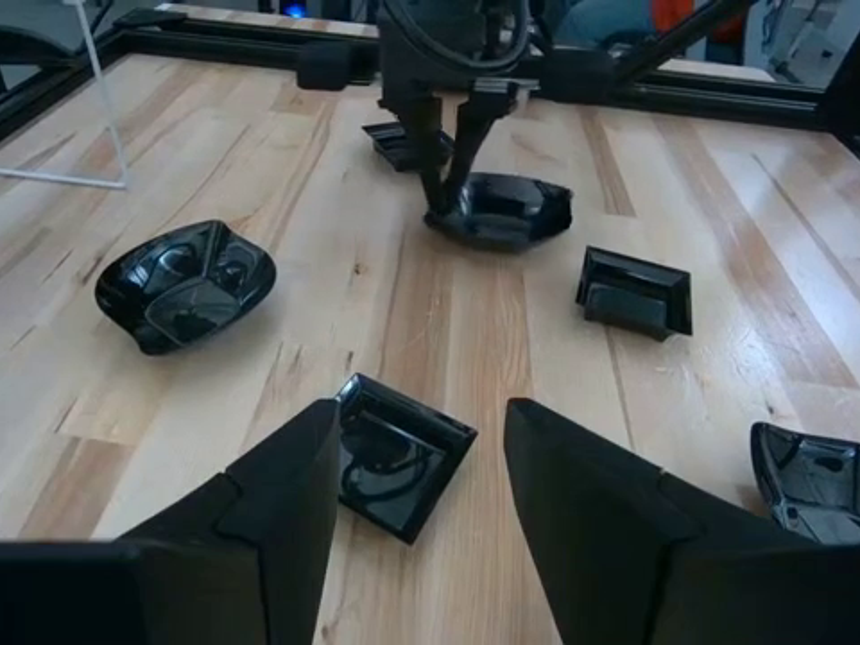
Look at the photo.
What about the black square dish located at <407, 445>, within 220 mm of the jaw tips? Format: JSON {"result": true}
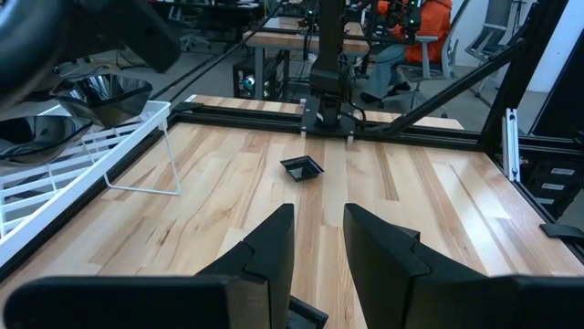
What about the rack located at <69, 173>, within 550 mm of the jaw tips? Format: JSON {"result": true}
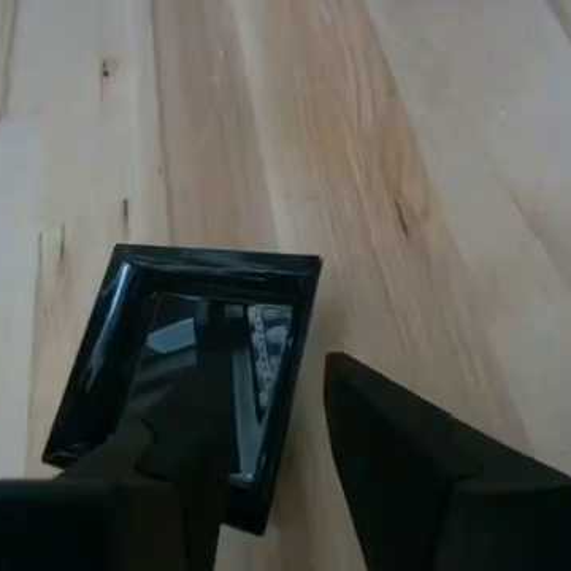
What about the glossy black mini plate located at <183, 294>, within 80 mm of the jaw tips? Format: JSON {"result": true}
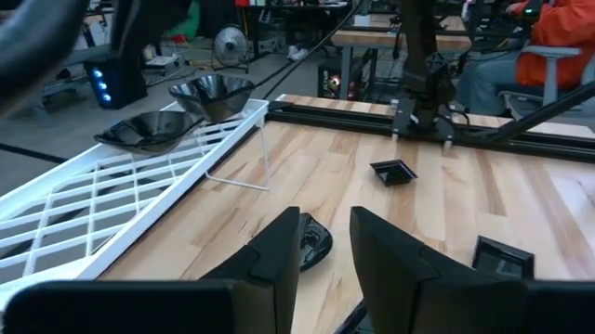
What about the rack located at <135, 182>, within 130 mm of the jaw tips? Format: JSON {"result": false}
